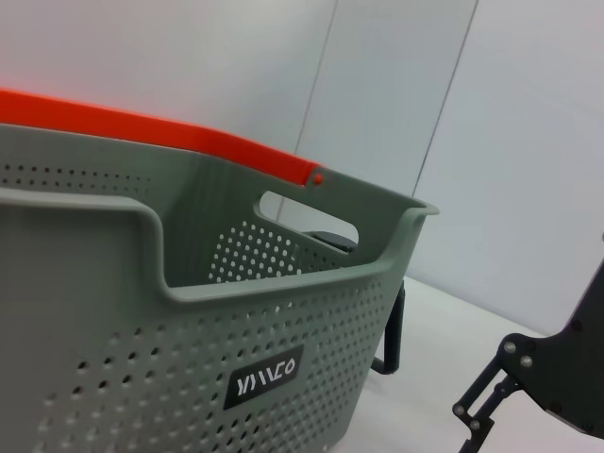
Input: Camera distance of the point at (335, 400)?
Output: 38.3 cm
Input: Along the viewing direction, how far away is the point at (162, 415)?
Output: 24.5 cm
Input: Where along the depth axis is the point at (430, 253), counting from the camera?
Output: 99.2 cm
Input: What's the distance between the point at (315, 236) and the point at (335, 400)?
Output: 19.8 cm
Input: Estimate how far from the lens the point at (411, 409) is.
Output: 53.5 cm
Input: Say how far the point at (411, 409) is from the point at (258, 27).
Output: 39.7 cm
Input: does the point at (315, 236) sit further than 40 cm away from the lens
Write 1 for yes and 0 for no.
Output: 1
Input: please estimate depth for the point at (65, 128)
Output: 43.7 cm
